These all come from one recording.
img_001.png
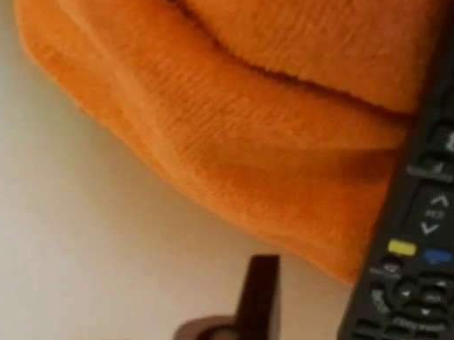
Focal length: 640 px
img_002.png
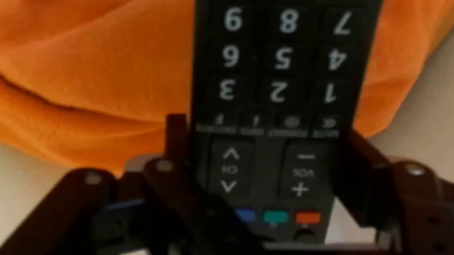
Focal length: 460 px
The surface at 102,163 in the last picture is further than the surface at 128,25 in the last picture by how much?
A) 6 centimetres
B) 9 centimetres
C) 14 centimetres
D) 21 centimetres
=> A) 6 centimetres
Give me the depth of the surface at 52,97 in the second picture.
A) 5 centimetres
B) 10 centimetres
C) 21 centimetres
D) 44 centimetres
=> C) 21 centimetres
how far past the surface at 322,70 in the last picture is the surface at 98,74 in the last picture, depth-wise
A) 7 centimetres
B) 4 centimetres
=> A) 7 centimetres
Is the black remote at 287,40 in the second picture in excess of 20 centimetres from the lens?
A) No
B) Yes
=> A) No
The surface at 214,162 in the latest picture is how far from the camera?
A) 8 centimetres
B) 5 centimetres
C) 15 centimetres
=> C) 15 centimetres
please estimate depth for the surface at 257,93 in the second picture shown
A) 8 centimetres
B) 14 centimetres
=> B) 14 centimetres
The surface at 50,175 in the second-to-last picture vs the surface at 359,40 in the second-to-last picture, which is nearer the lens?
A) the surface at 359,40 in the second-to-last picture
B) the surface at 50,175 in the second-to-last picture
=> A) the surface at 359,40 in the second-to-last picture
